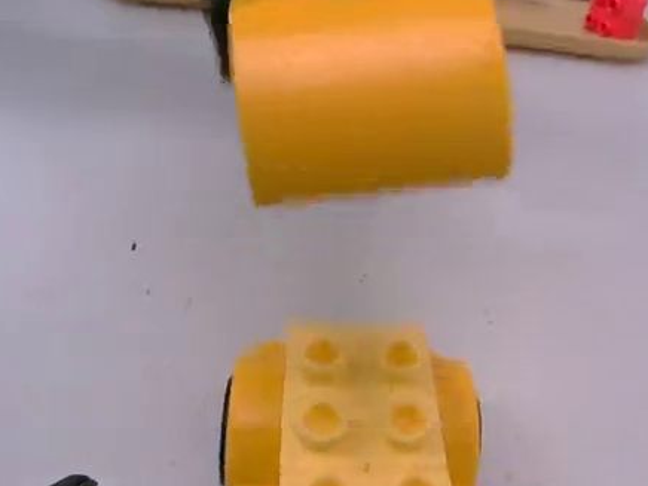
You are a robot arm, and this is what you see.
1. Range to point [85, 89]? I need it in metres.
0.298 metres.
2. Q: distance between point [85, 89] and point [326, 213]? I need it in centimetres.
14.6 centimetres.
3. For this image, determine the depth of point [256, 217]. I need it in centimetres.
23.0 centimetres.
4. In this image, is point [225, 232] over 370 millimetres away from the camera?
No.
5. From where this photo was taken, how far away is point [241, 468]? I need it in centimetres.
11.7 centimetres.
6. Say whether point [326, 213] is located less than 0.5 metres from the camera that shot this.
Yes.
